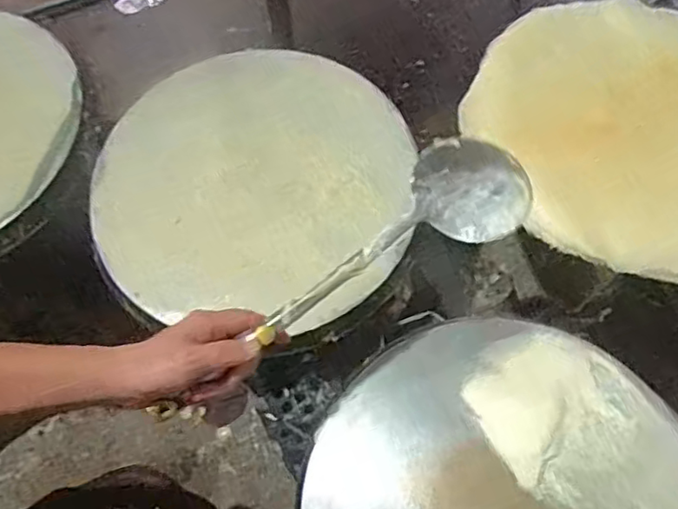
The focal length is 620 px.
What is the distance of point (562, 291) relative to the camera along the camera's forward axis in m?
0.896

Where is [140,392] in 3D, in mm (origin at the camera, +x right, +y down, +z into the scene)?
(-148, 103, 464)

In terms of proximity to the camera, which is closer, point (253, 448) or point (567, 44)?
point (567, 44)

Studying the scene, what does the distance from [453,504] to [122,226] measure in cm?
46.6

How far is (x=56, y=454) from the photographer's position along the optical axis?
4.608ft

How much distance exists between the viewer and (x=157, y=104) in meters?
0.793

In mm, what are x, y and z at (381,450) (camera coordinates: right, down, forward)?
(43, 196, 622)

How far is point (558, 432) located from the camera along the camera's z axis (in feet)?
2.000

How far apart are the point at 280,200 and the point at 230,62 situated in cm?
21.8

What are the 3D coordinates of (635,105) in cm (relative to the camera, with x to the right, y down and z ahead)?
(36.4, -18.3, 76.4)

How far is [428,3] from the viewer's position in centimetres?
191.0

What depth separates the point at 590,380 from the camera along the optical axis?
62.8cm

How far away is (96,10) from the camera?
6.340 feet

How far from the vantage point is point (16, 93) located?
2.566ft

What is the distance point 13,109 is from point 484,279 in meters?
0.718

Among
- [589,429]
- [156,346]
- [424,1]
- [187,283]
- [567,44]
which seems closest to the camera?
[156,346]

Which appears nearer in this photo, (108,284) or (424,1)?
(108,284)

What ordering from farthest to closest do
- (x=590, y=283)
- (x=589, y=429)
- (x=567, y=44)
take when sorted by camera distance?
1. (x=590, y=283)
2. (x=567, y=44)
3. (x=589, y=429)

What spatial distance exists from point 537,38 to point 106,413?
121.2 centimetres

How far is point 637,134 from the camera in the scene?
0.753m

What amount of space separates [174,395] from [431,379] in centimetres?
27.4

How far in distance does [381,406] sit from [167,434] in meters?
0.927

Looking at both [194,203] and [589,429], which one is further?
[194,203]
